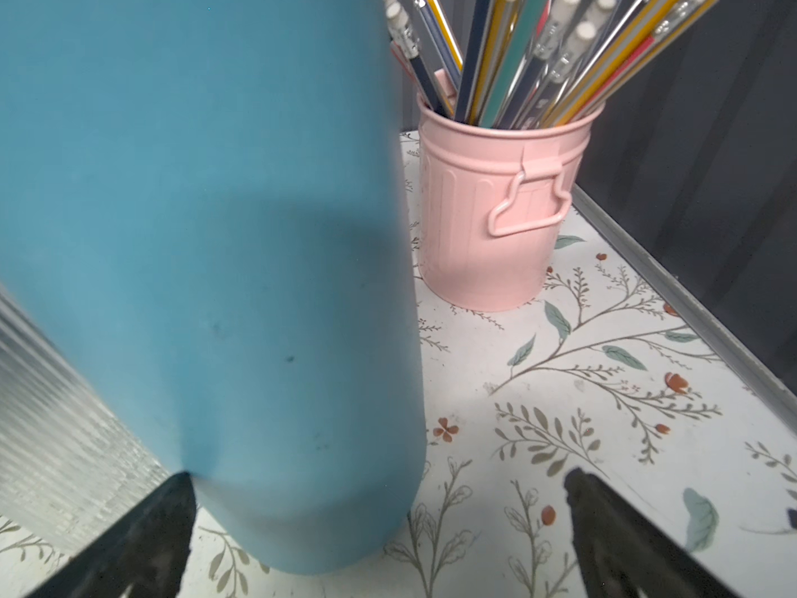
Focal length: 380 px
tool-frame planar gripper move to the blue vase at [168, 229]: Left by 3 centimeters, up by 7 centimeters.
fingertip line-up move for the pink pencil tin at [499, 207]: Right by 5 centimeters, up by 3 centimeters.
end effector to the pink pencil tin at [499, 207] axial: 12 centimeters.
